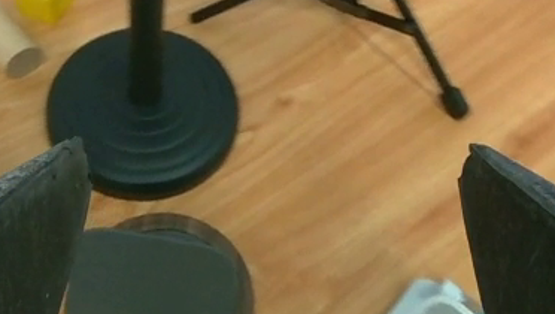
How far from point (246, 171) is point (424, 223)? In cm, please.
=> 10.9
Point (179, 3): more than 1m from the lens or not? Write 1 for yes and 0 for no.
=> 0
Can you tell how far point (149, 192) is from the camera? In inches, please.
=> 14.2
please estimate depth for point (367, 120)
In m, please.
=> 0.414
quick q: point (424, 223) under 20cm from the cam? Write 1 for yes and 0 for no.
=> 0
